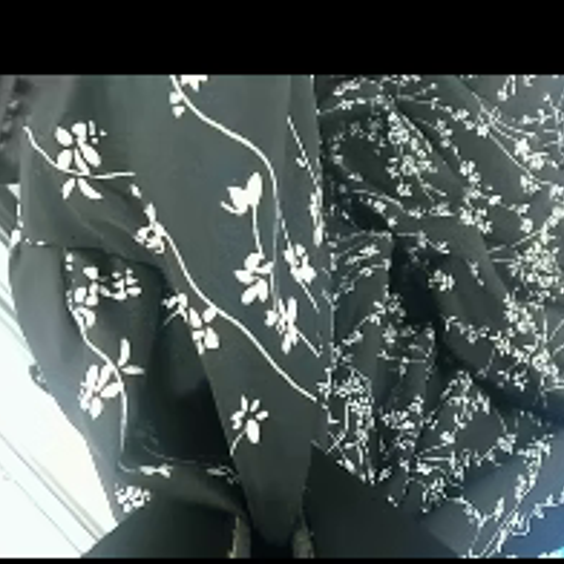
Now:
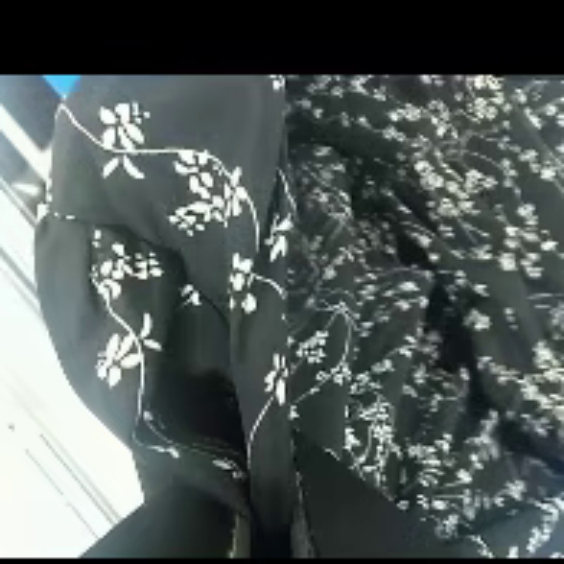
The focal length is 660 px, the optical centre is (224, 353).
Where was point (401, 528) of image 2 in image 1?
on the gripper
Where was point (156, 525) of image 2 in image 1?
on the gripper
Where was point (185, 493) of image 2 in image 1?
on the gripper
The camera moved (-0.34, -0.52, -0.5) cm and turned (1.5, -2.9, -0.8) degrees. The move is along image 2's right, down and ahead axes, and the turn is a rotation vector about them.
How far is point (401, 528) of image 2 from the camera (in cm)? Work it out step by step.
In image 1: it moves with the camera, so can't triangulate
Depth by eye ≈ 11.3 cm
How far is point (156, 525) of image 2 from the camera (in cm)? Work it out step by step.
In image 1: it moves with the camera, so can't triangulate
Depth by eye ≈ 11.3 cm
